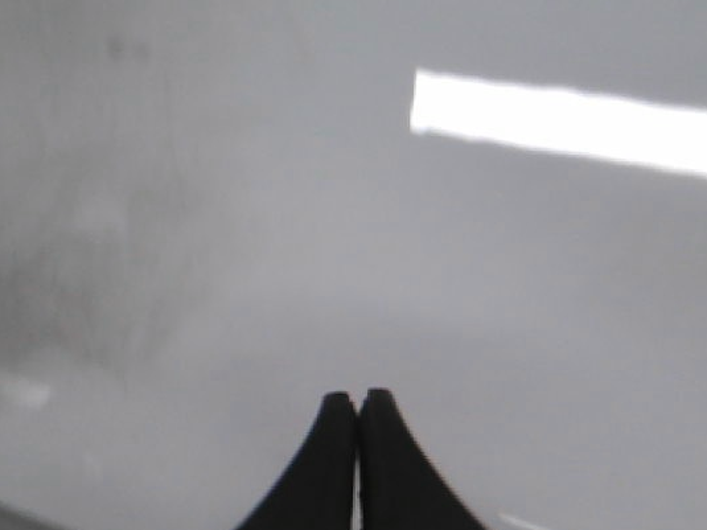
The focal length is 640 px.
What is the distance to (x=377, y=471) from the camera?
0.09m

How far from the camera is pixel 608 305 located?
183 millimetres

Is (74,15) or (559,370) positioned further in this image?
(74,15)

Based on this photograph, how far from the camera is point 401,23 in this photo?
20.7 centimetres

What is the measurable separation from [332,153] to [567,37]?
8.0 centimetres

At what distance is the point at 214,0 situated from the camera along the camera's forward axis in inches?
8.60

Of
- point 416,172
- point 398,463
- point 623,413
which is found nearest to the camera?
point 398,463

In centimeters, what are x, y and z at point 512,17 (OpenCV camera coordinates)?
(4.9, -7.7, 20.1)

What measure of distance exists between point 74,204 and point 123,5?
70 millimetres

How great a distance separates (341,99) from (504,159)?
2.15 inches

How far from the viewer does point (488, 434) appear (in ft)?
0.60

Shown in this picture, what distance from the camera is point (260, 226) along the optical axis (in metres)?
0.20

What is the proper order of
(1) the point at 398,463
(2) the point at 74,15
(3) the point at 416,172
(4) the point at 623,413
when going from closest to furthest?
(1) the point at 398,463, (4) the point at 623,413, (3) the point at 416,172, (2) the point at 74,15

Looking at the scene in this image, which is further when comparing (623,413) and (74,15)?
(74,15)

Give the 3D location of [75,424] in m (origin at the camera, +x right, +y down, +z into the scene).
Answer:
(-0.084, 0.049, 0.199)

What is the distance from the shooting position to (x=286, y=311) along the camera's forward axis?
19.7 cm

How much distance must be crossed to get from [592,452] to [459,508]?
0.12 meters

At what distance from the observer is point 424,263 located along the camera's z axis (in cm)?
19.3

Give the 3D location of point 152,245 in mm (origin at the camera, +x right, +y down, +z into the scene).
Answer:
(-64, -6, 207)

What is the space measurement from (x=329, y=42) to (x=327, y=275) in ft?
0.25

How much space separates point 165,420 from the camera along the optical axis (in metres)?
0.20

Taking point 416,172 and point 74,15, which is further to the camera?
point 74,15

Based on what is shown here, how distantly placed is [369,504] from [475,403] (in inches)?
4.36
